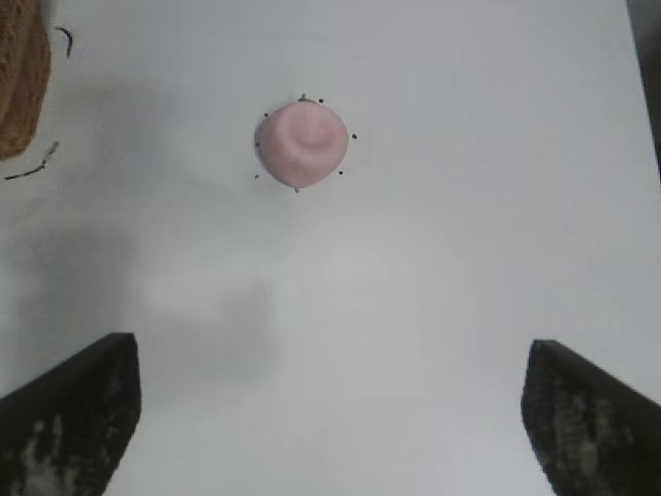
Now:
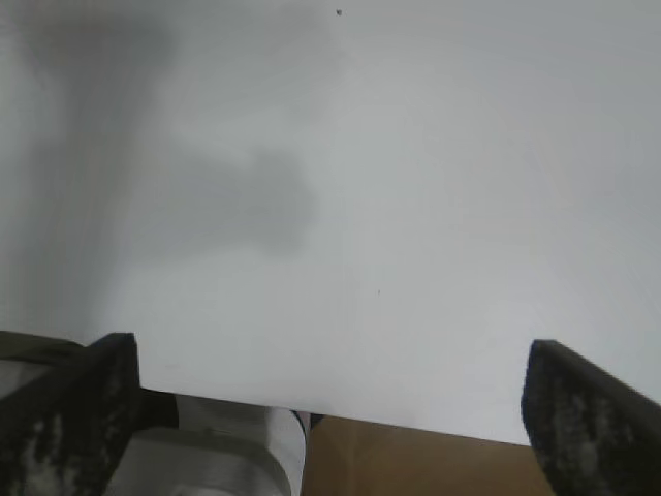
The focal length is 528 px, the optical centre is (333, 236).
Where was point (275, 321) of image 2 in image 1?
[248, 476]
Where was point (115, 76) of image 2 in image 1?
[107, 262]
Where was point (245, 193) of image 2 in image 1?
[219, 353]
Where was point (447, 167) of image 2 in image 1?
[394, 317]
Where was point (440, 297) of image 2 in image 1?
[402, 436]
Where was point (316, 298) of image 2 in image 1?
[287, 447]
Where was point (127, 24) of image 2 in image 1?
[121, 220]
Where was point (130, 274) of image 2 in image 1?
hidden
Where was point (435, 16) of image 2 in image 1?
[370, 199]
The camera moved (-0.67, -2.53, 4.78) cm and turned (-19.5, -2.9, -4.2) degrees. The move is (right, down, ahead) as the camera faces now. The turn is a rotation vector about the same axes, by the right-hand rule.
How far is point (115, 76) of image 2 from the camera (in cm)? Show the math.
In image 1: (107, 262)
Lens distortion: small
Corrected for the turn = (107, 262) rotated by (19.5, 2.9, 4.2) degrees = (134, 63)
Shift in x = 134 - 115 = 19 px
Pixels from centre = 134 - 333 = -199 px
Depth = (focal length * move right - pixels from centre * move ahead) / shift = (528 * (-0.67) - (-199) * 4.78) / 19 = (-353.76 - (-951.22)) / 19 = 597.46 / 19 = 31.4 cm
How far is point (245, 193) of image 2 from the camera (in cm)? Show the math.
In image 1: (219, 353)
Lens distortion: small
Corrected for the turn = (219, 353) rotated by (19.5, 2.9, 4.2) degrees = (247, 163)
Shift in y = 163 - 193 = -30 px
Pixels from centre = 163 - 236 = -73 px
Depth = (focal length * move down - pixels from centre * move ahead) / shift = (528 * (-2.53) - (-73) * 4.78) / (-30) = (-1335.84 - (-348.94)) / (-30) = -986.9 / (-30) = 32.9 cm
